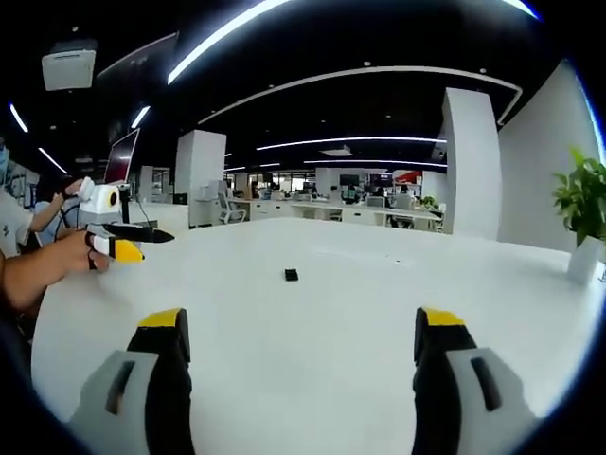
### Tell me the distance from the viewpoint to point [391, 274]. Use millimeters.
338 mm

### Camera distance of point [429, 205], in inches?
151.1 in

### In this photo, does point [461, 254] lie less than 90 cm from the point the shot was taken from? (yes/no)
Yes

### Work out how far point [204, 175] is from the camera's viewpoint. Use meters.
4.360 m

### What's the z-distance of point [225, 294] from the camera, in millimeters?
254 mm

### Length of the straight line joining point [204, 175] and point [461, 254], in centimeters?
502.2 cm

